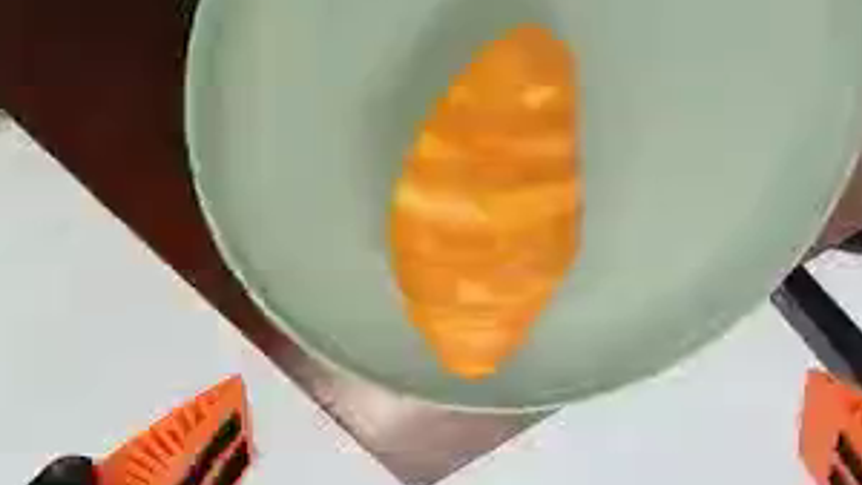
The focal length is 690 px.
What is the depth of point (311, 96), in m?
0.232
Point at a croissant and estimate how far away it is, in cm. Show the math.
Pixel: (489, 202)
Edge pixels: (392, 202), (578, 202)
Apparent size = 578 - 392 = 186 px
Real size ≈ 6.5 cm
Depth = focal length · real size / apparent size = 690 · 6.5 / 186 = 24.1 cm
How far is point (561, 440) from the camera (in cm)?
146.7
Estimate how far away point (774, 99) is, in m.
0.276
